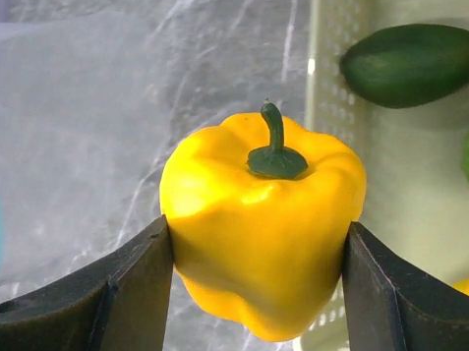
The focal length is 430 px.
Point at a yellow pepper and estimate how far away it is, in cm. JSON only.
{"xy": [262, 199], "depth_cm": 12.0}
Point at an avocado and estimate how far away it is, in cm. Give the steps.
Location: (406, 66)
Edges: (411, 25), (426, 102)
Span in the image = sqrt((426 - 411)**2 + (102 - 25)**2) = 78 px
Physical span ~ 5.3 cm
Distance from the camera = focal length * physical span / span in the image = 430 * 5.3 / 78 = 29.2 cm
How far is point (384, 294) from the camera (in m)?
0.08
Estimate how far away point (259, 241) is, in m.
0.12
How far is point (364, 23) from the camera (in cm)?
34.6
